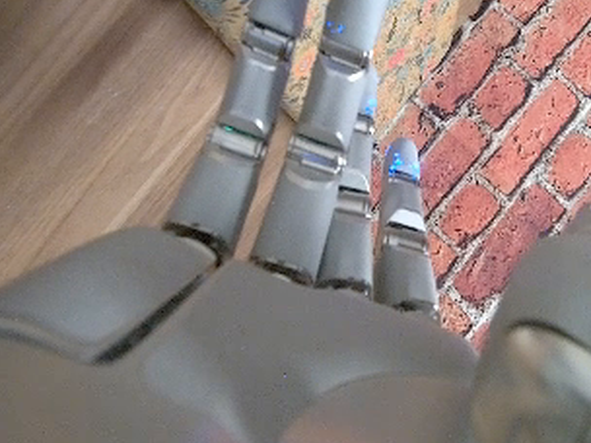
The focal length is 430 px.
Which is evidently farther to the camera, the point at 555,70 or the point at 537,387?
the point at 555,70

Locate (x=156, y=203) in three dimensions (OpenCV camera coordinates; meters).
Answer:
(-0.098, -0.014, 0.352)

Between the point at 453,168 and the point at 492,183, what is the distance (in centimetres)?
6.0

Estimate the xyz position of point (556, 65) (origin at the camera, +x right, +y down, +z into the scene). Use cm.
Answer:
(38.7, -21.5, 56.3)

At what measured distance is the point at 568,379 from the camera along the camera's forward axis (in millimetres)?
40

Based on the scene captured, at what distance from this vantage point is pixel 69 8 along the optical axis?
8.13 inches

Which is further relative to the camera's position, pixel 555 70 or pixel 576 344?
pixel 555 70

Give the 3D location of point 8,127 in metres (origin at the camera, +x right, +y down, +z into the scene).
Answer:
(-0.127, -0.041, 0.229)

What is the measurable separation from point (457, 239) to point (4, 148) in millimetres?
504

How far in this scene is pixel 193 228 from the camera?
0.10 meters

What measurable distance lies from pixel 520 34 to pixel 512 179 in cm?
21.1

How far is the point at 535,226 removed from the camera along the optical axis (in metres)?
0.55

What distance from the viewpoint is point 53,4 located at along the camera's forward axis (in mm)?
201

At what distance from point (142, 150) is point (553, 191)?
0.52 meters

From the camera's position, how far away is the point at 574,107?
0.55 metres

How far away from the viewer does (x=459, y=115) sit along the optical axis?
1.962ft

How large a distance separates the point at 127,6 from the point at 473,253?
19.69 inches

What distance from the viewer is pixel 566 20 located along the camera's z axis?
0.56 meters

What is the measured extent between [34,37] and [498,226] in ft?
1.77

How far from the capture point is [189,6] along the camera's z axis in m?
0.25
